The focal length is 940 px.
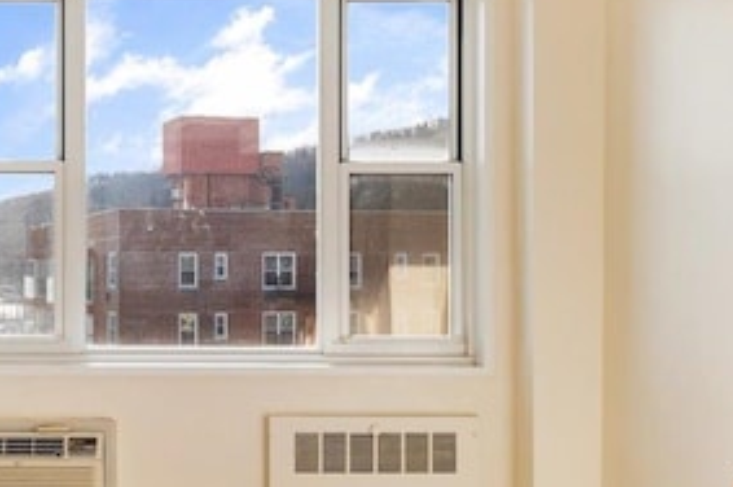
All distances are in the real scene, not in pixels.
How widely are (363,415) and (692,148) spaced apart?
1.48 meters

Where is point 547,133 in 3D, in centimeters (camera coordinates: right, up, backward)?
(63, 39, -357)

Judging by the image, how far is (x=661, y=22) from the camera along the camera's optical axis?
3183 millimetres

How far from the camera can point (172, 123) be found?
12.3ft

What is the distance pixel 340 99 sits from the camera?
386 centimetres

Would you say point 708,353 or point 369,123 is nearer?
point 708,353

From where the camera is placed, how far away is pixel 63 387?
11.4ft

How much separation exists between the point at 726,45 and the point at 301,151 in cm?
160

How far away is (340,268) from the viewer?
12.5 ft

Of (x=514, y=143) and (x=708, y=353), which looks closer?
(x=708, y=353)

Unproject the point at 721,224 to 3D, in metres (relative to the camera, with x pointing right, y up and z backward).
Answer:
(0.95, 0.05, -2.84)

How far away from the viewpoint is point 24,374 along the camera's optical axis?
3.43 meters

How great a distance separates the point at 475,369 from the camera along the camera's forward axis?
12.4 feet

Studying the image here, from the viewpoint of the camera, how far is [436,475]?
144 inches

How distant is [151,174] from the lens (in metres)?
3.73

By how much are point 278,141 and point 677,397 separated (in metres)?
1.73

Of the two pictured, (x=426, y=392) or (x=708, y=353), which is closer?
(x=708, y=353)

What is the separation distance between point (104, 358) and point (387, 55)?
5.49 feet

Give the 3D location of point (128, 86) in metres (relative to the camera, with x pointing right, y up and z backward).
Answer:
(-0.97, 0.64, -3.73)

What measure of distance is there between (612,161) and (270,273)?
4.34ft

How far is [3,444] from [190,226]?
3.70 ft
